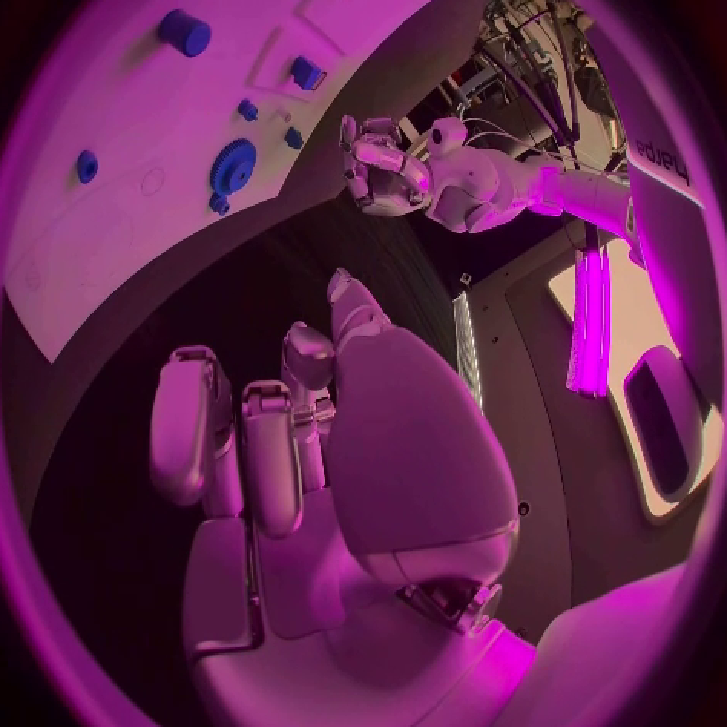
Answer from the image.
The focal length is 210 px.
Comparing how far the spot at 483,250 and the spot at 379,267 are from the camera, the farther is the spot at 483,250.
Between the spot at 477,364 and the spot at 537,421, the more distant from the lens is the spot at 477,364.
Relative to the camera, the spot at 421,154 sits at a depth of 1.25 meters.
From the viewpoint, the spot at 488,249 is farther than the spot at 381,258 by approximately 0.79 meters.
